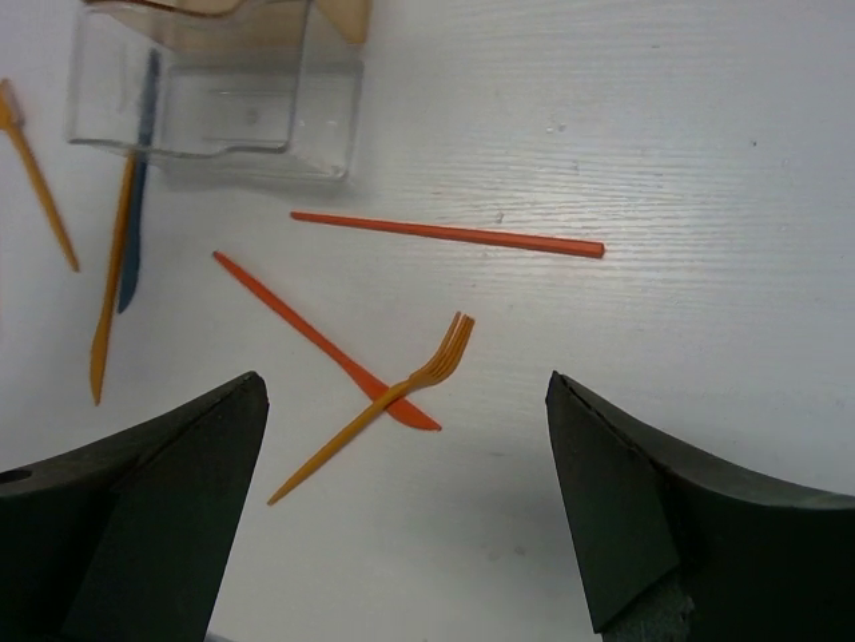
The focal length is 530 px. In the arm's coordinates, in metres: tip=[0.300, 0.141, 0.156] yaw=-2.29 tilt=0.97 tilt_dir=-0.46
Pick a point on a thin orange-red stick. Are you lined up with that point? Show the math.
Thin orange-red stick: at (502, 240)
Where the gripper would land if lowered vertically: (508, 370)
Error right in the picture ≈ -0.002 m
Error up in the picture ≈ 0.070 m
Picture right, in the arm's axes = (cos(yaw), sin(yaw)) = (cos(-2.29), sin(-2.29)) = (-0.659, -0.752)
Picture up, in the arm's axes = (-sin(yaw), cos(yaw)) = (0.752, -0.659)
Move = error right × picture right + error up × picture up = -0.002 × (-0.659, -0.752) + 0.070 × (0.752, -0.659) = (0.054, -0.045) m
Target = tip + move = (0.300, 0.141) + (0.054, -0.045) = (0.354, 0.096) m
Distance to move = √(0.054² + (-0.045)²) = 0.070 m
Lined up (within 0.02 m)? 0.070 ≥ 0.02, so no
